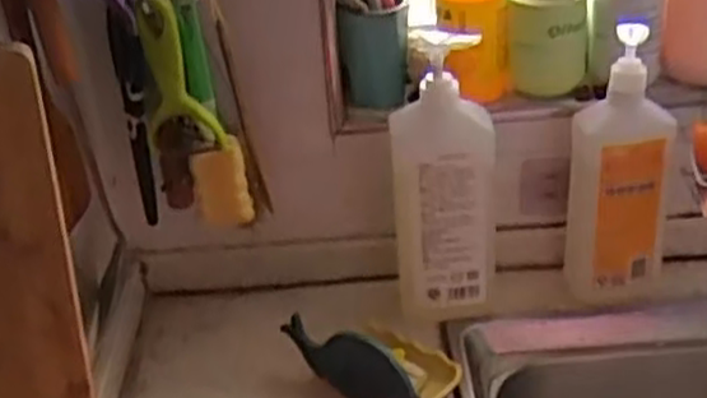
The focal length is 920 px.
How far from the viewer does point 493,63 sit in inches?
36.46

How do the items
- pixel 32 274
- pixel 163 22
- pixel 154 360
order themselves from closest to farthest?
pixel 32 274 < pixel 163 22 < pixel 154 360

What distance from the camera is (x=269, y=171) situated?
36.00 inches

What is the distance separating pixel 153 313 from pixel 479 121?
40.0 cm

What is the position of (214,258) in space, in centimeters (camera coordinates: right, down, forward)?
(-14.5, 6.2, 96.1)

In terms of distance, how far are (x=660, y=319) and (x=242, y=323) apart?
0.411 meters

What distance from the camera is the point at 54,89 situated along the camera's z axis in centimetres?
71.0

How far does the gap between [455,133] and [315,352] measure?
23.5 centimetres

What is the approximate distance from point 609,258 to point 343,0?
1.166 ft

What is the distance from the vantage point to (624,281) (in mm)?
926

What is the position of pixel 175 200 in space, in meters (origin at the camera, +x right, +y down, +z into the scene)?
(-0.164, 0.002, 0.841)

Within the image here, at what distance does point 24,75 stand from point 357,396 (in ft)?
1.423

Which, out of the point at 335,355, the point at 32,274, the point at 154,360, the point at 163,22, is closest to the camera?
the point at 32,274

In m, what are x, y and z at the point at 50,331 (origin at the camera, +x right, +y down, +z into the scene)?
(-0.194, 0.084, 0.588)

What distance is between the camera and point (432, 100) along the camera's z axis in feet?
2.656

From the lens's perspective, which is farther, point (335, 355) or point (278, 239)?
point (278, 239)

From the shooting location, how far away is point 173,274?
3.186ft

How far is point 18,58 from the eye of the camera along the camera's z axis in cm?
51.1

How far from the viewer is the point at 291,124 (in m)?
0.885

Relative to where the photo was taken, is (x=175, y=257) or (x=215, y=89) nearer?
(x=215, y=89)

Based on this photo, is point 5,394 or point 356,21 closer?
point 5,394

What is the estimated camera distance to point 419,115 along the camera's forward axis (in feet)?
2.674

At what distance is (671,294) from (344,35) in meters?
0.413
